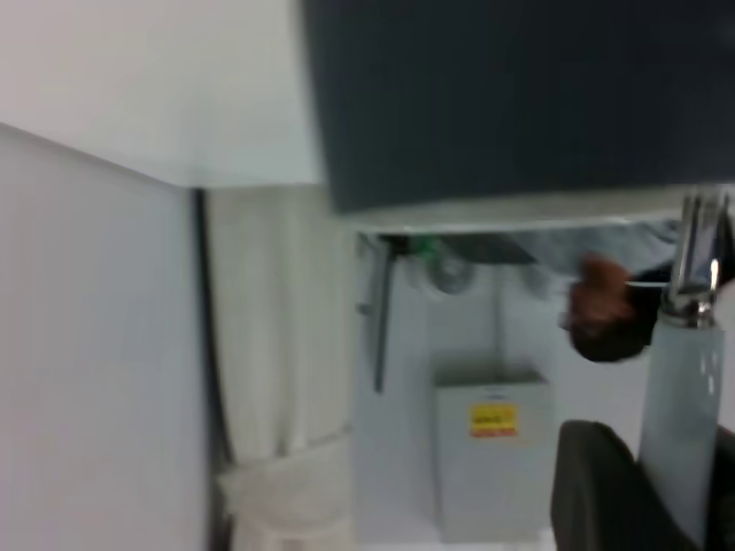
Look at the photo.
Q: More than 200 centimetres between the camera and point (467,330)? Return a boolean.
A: true
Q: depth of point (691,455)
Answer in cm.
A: approximately 10 centimetres
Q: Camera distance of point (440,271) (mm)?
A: approximately 3720 millimetres
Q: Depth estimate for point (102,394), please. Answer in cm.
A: approximately 57 centimetres
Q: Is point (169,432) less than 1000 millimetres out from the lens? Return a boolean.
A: true
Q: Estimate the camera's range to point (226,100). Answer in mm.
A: approximately 379 millimetres
